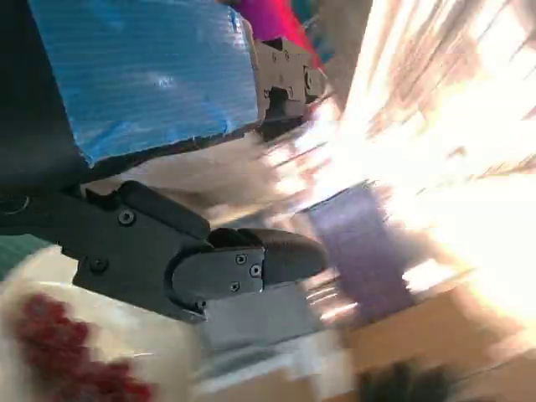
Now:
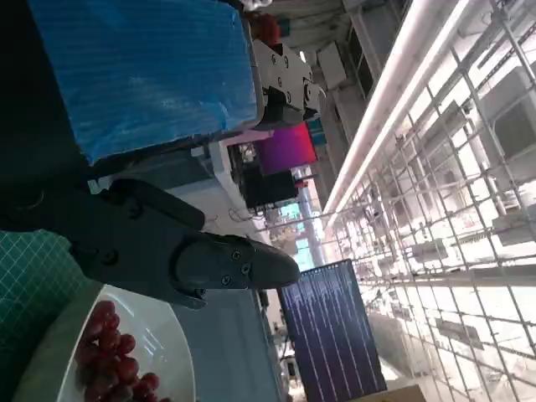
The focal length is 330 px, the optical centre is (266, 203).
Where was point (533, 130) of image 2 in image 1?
out of view
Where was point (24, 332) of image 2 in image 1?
out of view
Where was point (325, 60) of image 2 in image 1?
out of view
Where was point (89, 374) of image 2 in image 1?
[43, 377]
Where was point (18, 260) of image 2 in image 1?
out of view
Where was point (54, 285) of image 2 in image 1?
out of view
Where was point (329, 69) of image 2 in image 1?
out of view
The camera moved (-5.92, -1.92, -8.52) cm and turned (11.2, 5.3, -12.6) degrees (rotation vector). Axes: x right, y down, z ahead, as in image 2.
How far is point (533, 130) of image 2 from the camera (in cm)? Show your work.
Match in image 1: out of view, so can't triangulate
Depth ≈ 258.2 cm
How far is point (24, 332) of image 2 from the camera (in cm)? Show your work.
Match in image 1: out of view, so can't triangulate
Depth ≈ 23.5 cm
